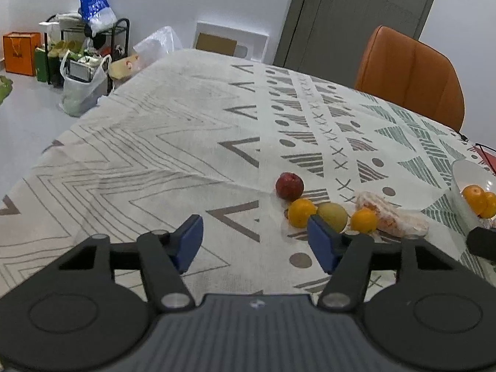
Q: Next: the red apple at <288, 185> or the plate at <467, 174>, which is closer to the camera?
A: the red apple
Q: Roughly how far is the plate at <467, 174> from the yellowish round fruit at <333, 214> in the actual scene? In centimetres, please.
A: 29.4 centimetres
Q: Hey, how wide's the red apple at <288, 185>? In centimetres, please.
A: 2.5 centimetres
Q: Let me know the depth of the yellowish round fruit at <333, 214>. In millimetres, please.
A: 216 millimetres
